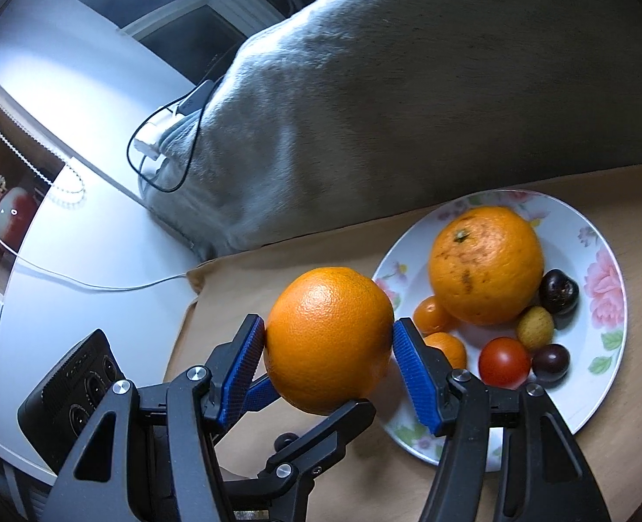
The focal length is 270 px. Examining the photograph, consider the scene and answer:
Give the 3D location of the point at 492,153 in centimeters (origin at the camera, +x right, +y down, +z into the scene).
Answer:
(11.3, -7.0, 14.0)

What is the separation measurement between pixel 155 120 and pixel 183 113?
4.3cm

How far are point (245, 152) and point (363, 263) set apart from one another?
0.147m

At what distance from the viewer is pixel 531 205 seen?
0.134 metres

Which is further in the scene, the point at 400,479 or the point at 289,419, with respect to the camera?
the point at 289,419

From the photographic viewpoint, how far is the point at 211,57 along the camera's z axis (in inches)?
23.64

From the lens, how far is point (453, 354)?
0.130m

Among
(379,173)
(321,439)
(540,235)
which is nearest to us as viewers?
(321,439)

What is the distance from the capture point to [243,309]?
1.176 ft

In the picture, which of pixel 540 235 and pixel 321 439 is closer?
pixel 321 439

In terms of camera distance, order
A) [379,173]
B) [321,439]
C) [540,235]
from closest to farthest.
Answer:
[321,439] < [540,235] < [379,173]

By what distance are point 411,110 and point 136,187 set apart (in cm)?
49.1

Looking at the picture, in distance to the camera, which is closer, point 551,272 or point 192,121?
point 551,272

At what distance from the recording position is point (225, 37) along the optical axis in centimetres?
62.1

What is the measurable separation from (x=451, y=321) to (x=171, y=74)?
0.706 metres

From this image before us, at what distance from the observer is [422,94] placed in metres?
0.122

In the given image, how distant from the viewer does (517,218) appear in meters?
0.116

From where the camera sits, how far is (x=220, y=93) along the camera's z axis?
0.602ft

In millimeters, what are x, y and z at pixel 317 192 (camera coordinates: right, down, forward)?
(-3, -55, 214)

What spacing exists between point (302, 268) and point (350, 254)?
69 millimetres

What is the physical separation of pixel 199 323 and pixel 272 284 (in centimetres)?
20.8

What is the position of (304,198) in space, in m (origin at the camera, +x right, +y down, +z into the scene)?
(-0.014, -0.053, 0.223)

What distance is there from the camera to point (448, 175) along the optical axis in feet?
0.552
